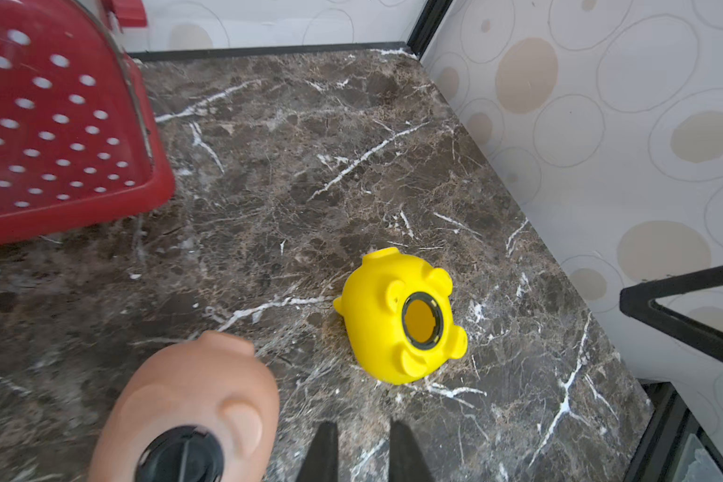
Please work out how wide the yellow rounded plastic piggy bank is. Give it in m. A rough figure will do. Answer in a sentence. It's about 0.10 m across.
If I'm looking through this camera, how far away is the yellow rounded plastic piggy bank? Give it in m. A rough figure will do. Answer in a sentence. Its depth is about 0.25 m.
